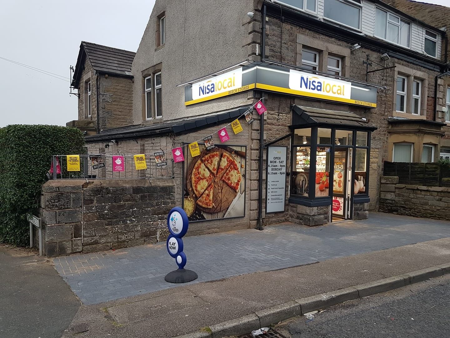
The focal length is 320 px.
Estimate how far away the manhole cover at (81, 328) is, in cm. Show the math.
Opposite edges: (73, 330), (88, 326)
Real size ≈ 18.7 cm
Apparent size = sqrt((88 - 73)^2 + (330 - 326)^2) = 16 px
Distance = focal length * real size / apparent size = 320 * 18.7 / 16 = 374.0 cm
